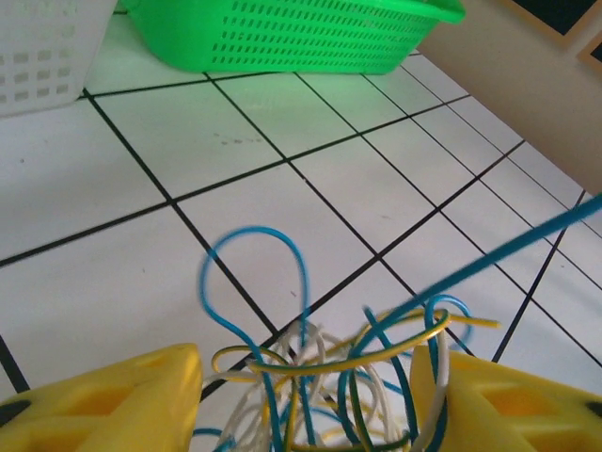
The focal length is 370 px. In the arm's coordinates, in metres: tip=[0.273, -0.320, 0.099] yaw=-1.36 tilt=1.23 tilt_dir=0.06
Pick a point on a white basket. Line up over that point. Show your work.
White basket: at (51, 38)
Going straight down, the gripper lands at: (222, 440)
Offset right in the picture ≈ -0.122 m
Offset up in the picture ≈ 0.149 m
Picture right, in the arm's axes = (cos(yaw), sin(yaw)) = (cos(-1.36), sin(-1.36)) = (0.209, -0.978)
Picture up, in the arm's axes = (-sin(yaw), cos(yaw)) = (0.978, 0.209)
Move = offset right × picture right + offset up × picture up = -0.122 × (0.209, -0.978) + 0.149 × (0.978, 0.209) = (0.120, 0.150) m
Target = tip + move = (0.273, -0.320) + (0.120, 0.150) = (0.393, -0.170) m
Length of the move = √(0.120² + 0.150²) = 0.192 m
Lined up before the move (within 0.02 m)? 0.192 ≥ 0.02, so no
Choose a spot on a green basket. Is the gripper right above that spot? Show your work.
Green basket: at (367, 37)
Going straight down, the gripper lands at: (222, 440)
Offset right in the picture ≈ 0.076 m
Offset up in the picture ≈ 0.339 m
Picture right, in the arm's axes = (cos(yaw), sin(yaw)) = (cos(-1.36), sin(-1.36)) = (0.209, -0.978)
Picture up, in the arm's axes = (-sin(yaw), cos(yaw)) = (0.978, 0.209)
Move = offset right × picture right + offset up × picture up = 0.076 × (0.209, -0.978) + 0.339 × (0.978, 0.209) = (0.347, -0.003) m
Target = tip + move = (0.273, -0.320) + (0.347, -0.003) = (0.620, -0.323) m
Length of the move = √(0.347² + (-0.003)²) = 0.347 m
Lined up (within 0.02 m)? 0.347 ≥ 0.02, so no
